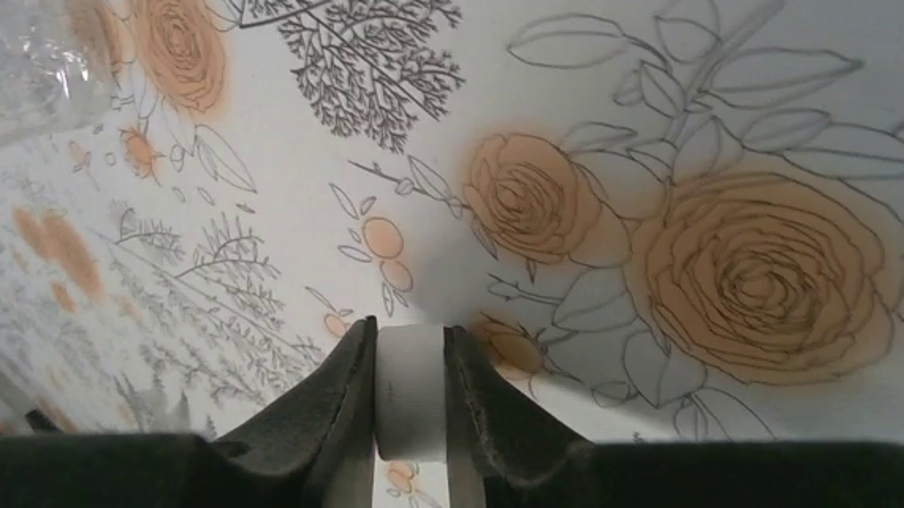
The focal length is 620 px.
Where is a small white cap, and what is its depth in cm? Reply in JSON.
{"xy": [414, 401], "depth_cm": 12.9}
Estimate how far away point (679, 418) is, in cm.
12.0
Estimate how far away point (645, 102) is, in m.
0.096
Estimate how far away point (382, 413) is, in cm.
12.9
